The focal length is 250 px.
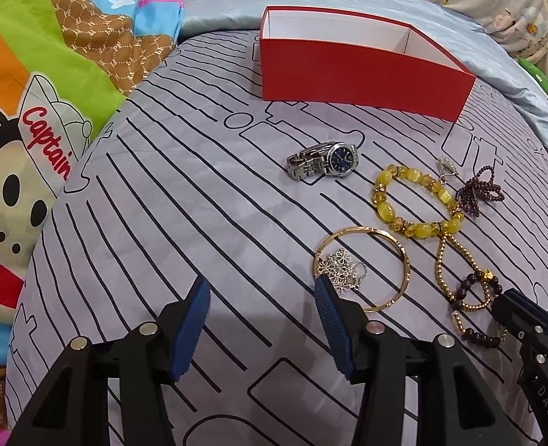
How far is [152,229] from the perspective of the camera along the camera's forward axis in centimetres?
15.4

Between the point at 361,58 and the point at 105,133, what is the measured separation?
257mm

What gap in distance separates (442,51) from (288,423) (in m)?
0.395

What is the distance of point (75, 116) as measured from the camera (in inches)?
7.03

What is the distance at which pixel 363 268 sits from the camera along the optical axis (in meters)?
0.144

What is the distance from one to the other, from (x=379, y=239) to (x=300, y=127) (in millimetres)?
114

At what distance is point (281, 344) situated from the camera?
4.80 inches

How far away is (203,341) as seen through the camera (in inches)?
4.78

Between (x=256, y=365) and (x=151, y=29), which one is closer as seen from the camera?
(x=256, y=365)

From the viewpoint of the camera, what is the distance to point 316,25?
281mm

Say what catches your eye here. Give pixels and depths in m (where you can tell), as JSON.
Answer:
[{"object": "purple bead string", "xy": [480, 189]}, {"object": "open red box", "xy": [362, 71], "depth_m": 0.187}, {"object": "silver watch", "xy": [323, 161], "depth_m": 0.172}, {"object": "yellow bead bracelet", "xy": [386, 206]}, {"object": "grey line-patterned bedsheet", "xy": [179, 235], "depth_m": 0.153}, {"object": "gold bangle", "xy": [407, 272]}]

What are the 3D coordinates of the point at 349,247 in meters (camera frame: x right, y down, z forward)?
(0.047, 0.015, 0.151)

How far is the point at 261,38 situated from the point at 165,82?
0.489ft

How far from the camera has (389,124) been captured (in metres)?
0.208

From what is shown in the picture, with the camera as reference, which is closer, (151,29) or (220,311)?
(220,311)

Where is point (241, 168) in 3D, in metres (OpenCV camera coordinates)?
(-0.023, -0.039, 0.179)

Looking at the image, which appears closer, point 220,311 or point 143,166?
point 220,311

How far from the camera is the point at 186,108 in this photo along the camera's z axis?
22.0 cm
